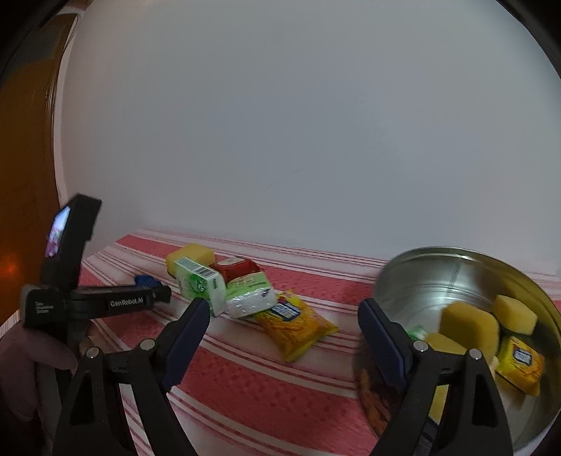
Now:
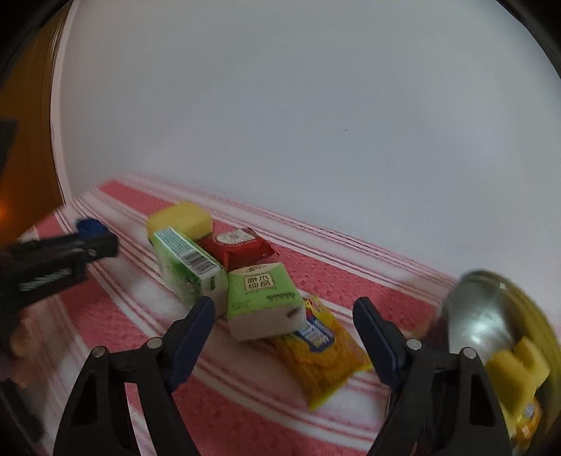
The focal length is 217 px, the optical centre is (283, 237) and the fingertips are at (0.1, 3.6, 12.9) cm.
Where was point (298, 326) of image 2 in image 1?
[271, 303]
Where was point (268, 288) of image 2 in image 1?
[250, 282]
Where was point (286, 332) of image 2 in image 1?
[264, 309]
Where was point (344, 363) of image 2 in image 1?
[308, 327]
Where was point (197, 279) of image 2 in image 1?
[204, 280]
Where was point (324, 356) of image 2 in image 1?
[293, 323]
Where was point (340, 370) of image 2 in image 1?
[306, 331]
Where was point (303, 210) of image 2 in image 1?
[283, 239]
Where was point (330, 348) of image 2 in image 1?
[297, 318]
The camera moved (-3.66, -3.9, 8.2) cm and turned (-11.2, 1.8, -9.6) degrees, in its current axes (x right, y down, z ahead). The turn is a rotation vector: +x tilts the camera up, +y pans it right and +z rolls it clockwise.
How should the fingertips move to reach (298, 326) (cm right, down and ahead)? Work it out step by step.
Same point in image 1: (271, 303)
Lens distortion: small
Corrected for the turn = (271, 303) rotated by (11.2, -1.8, 9.6) degrees = (258, 256)
Shift in y = 256 − 326 = -70 px
Pixels from centre = 256 − 237 = 19 px
Depth = (focal length × move down − pixels from centre × move ahead) ÷ shift = (217 × (-3.9) − 19 × 8.2) ÷ (-70) = (-846.3 − 155.8) ÷ (-70) = -1002.1 ÷ (-70) = 14.3 cm
Right of the camera ≈ 1.1 cm
Down from the camera ≈ 6.2 cm
From the fingertips = (right, down, depth) − fingertips = (1.1, 6.2, 14.3) − (0.1, 3.6, 12.9) = (1.0, 2.6, 1.4) cm
Between the fingers? no
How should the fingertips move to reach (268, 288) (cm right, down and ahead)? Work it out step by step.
Same point in image 1: (250, 282)
Lens distortion: small
Corrected for the turn = (250, 282) rotated by (11.2, -1.8, 9.6) degrees = (240, 233)
Shift in y = 233 − 288 = -55 px
Pixels from centre = 233 − 237 = -4 px
Depth = (focal length × move down − pixels from centre × move ahead) ÷ shift = (217 × (-3.9) − (-4) × 8.2) ÷ (-55) = (-846.3 − (-32.8)) ÷ (-55) = -813.5 ÷ (-55) = 14.8 cm
Right of the camera = (x − centre x) × depth ÷ focal length = (268 − 283) × 14.8 ÷ 217 = -1.0 cm
Down from the camera = (y − centre y) × depth ÷ focal length = (288 − 237) × 14.8 ÷ 217 = 3.5 cm
From the fingertips = (right, down, depth) − fingertips = (-1.0, 3.5, 14.8) − (0.1, 3.6, 12.9) = (-1.1, -0.1, 1.9) cm
Between the fingers? no
